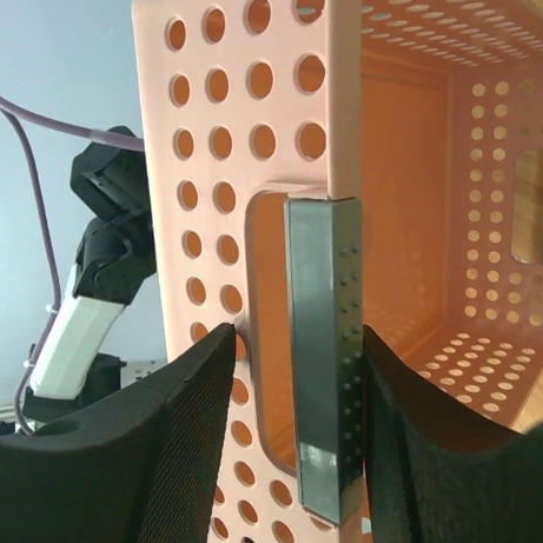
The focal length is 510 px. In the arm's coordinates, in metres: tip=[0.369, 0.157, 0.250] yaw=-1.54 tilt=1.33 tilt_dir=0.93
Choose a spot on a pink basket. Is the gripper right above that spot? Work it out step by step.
Pink basket: pixel (358, 106)
Going straight down, the gripper lands at: (294, 334)
Error right in the picture ≈ 0.028 m
Error up in the picture ≈ 0.061 m
Picture right, in the arm's axes = (cos(yaw), sin(yaw)) = (cos(-1.54), sin(-1.54)) = (0.031, -1.000)
Picture up, in the arm's axes = (-sin(yaw), cos(yaw)) = (1.000, 0.031)
Move = error right × picture right + error up × picture up = 0.028 × (0.031, -1.000) + 0.061 × (1.000, 0.031) = (0.062, -0.026) m
Target = tip + move = (0.369, 0.157) + (0.062, -0.026) = (0.431, 0.131) m
Length of the move = √(0.062² + (-0.026)²) = 0.067 m
Lined up (within 0.02 m)? 0.067 ≥ 0.02, so no
